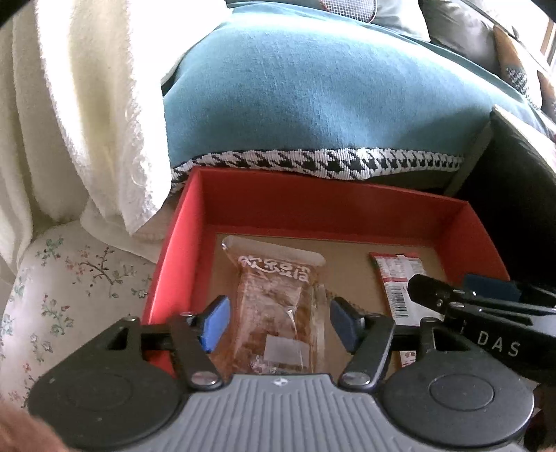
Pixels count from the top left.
[request] Need to know how much deeper the red box at (250, 205) is than the surface at (264, 158). Answer in cm. Just the number.
[reply] 3.1
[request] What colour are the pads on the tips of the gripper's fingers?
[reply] The pads on the gripper's fingertips are blue.
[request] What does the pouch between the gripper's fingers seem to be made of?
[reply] It seems to be made of clear plastic.
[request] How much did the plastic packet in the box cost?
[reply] I can't tell from the photo how much the packet cost.
